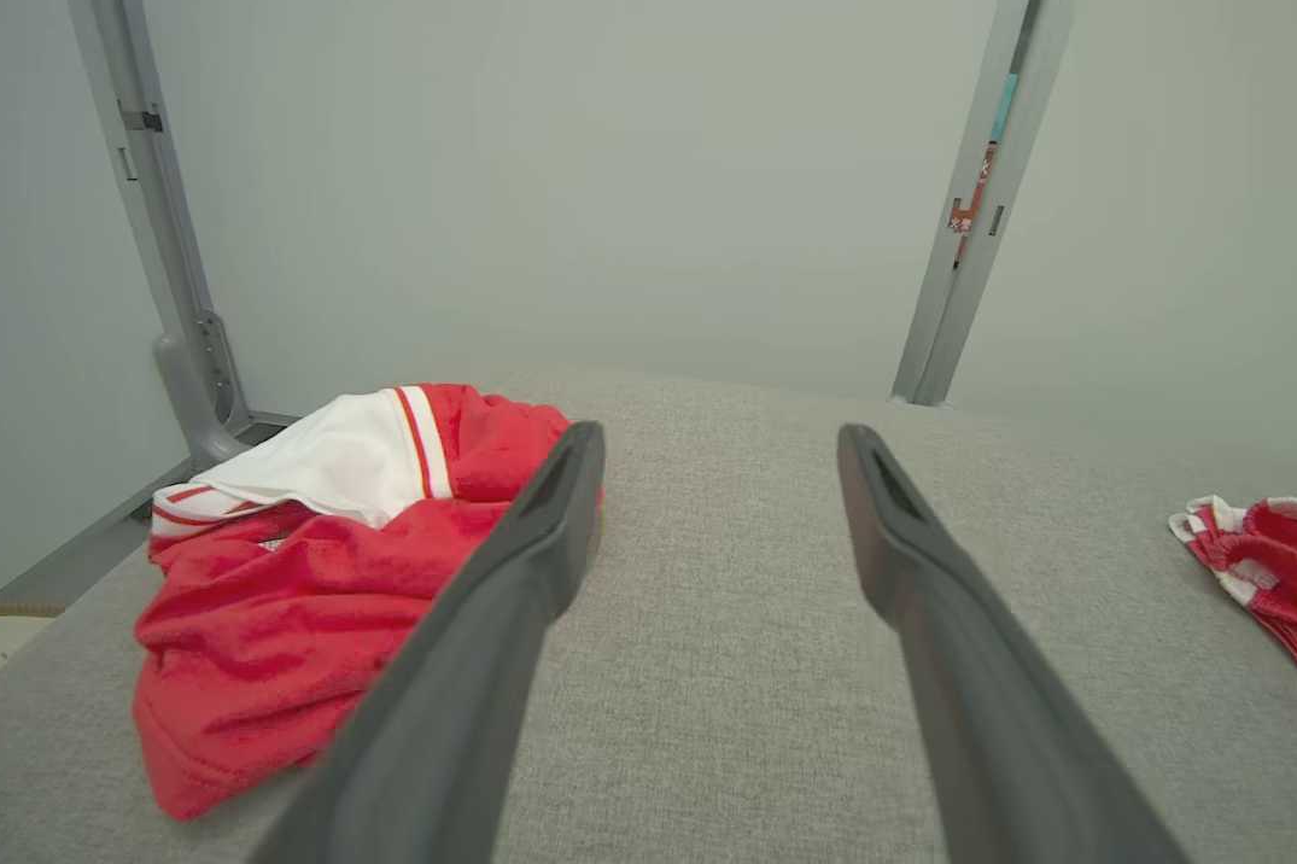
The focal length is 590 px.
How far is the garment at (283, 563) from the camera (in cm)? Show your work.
True size ~ 18.1 cm
Edge pixels: (142, 748), (420, 386)
Size in the image = sqrt((420 - 142)**2 + (748 - 386)**2) = 456 px
Depth = focal length * true size / size in the image = 590 * 18.1 / 456 = 23.4 cm
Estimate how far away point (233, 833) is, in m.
0.173
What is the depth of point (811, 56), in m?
0.623
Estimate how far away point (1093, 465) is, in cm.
41.4
